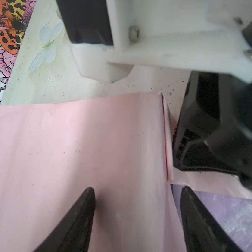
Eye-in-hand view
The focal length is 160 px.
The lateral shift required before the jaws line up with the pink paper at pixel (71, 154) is 4.9cm to the left.
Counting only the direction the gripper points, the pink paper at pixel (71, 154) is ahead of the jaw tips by 2.9cm.
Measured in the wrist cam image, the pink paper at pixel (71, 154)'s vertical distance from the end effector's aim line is 0.7cm up.
